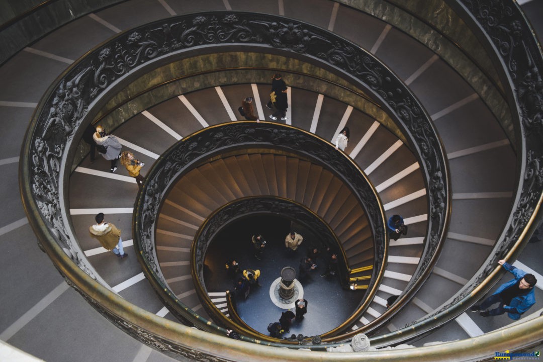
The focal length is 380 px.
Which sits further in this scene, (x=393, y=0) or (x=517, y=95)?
(x=393, y=0)

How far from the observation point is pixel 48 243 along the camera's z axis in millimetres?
4527

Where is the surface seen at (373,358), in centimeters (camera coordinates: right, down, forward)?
(90, 156, 331)

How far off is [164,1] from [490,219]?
10.0 metres

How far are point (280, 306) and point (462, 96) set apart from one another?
895 cm

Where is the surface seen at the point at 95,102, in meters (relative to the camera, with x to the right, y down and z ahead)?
(-4.12, -1.85, 8.85)

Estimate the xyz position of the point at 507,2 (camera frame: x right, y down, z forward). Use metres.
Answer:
(4.40, -3.32, 7.03)

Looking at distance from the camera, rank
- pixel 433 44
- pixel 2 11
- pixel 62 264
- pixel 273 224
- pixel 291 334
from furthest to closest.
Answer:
pixel 273 224, pixel 291 334, pixel 433 44, pixel 2 11, pixel 62 264

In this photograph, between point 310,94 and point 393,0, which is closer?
point 393,0

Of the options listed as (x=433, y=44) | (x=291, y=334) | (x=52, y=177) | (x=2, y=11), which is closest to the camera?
(x=52, y=177)

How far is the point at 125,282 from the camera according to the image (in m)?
7.92

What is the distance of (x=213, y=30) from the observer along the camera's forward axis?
34.9 ft

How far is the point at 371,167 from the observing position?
11.8 m

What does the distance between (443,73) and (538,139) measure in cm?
422

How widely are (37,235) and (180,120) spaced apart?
8.01 m

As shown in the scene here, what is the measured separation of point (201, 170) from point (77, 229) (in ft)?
17.7

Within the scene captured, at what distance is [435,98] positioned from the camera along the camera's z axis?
9859mm

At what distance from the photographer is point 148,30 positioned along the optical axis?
9586 mm

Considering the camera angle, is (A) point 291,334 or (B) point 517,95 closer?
(B) point 517,95

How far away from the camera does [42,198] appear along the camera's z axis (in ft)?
19.5

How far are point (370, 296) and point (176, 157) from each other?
6.64 metres

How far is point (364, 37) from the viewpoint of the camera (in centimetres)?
1081

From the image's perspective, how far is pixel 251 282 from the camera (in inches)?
533
